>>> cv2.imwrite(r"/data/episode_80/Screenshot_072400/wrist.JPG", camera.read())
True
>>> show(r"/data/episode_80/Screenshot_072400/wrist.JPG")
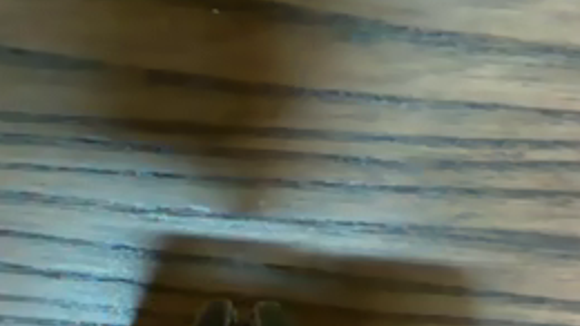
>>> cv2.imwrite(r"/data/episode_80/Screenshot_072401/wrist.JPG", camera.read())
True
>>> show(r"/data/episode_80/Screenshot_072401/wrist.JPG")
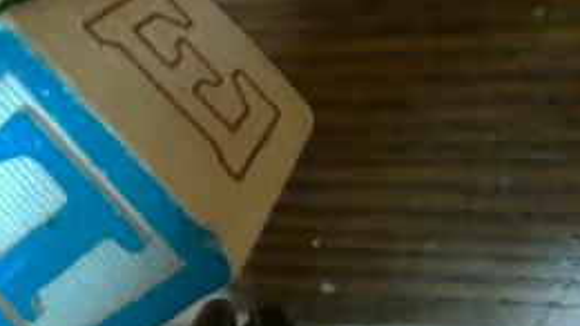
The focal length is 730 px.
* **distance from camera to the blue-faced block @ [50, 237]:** 7 centimetres
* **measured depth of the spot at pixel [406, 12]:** 8 centimetres
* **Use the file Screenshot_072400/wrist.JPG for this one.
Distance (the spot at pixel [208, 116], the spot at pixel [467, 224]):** 4 centimetres
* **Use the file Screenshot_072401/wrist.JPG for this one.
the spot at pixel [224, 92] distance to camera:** 8 centimetres
